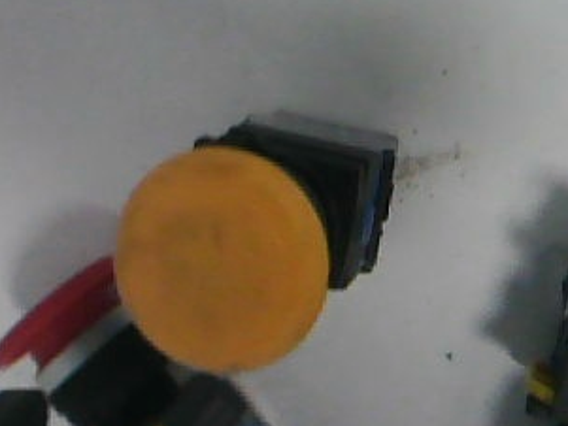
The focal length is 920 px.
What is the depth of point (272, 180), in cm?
16.5
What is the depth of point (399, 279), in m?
0.24
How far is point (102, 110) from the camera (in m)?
0.25
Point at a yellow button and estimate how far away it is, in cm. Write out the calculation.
Pixel: (221, 253)
Opposite edges: (221, 147), (221, 372)
Apparent size = 372 − 147 = 225 px
Actual size ≈ 4.1 cm
Depth = focal length × actual size / apparent size = 920 × 4.1 / 225 = 16.8 cm
